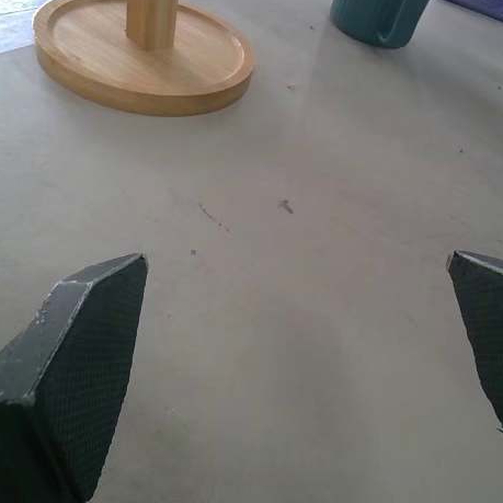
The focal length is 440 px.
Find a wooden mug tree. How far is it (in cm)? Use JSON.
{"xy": [134, 50], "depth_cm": 23.4}
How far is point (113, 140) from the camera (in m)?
0.19
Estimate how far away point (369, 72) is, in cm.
31.6
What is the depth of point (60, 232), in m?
0.15
